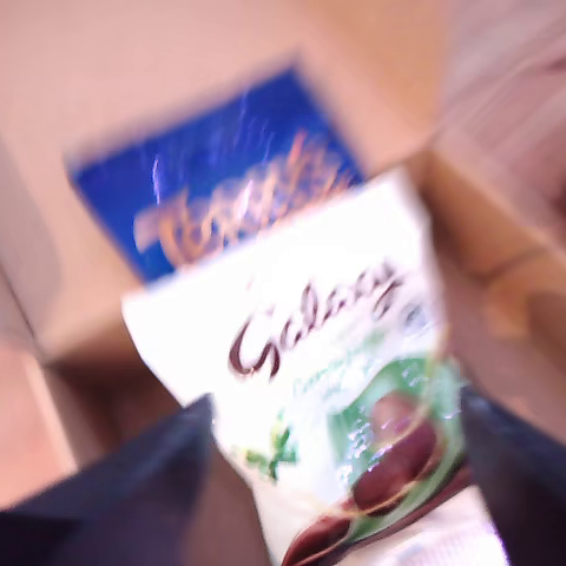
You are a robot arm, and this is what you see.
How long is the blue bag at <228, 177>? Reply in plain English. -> It comes to about 104 millimetres.
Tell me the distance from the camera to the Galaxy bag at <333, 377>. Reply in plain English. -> Approximately 202 millimetres.
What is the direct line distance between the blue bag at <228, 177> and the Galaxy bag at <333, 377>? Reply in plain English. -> They're about 91 millimetres apart.
